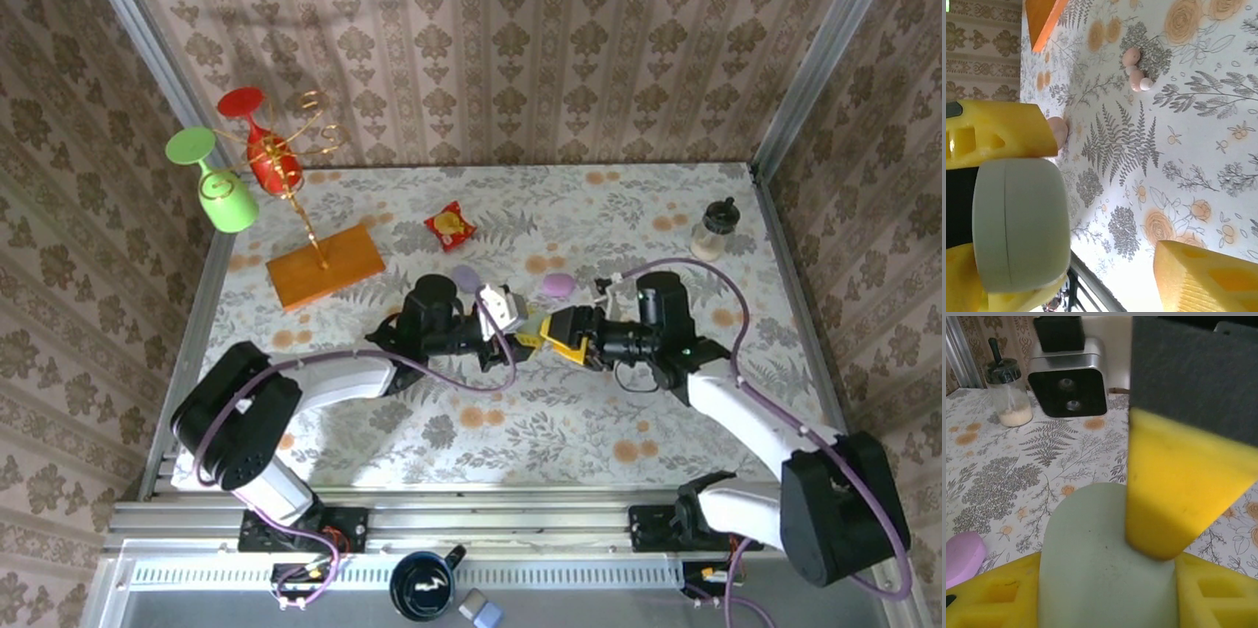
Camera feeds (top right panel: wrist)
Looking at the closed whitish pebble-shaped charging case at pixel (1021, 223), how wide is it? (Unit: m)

Maybe 0.025 m.

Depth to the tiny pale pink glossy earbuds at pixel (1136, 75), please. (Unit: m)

About 0.282 m from the camera.

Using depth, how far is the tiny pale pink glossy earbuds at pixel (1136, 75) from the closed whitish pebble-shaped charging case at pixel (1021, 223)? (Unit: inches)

Straight line: 9.6 in.

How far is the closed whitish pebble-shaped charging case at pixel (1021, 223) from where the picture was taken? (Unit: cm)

About 7.3 cm from the camera.

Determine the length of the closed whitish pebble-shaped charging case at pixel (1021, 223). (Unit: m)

Around 0.037 m, longest side.

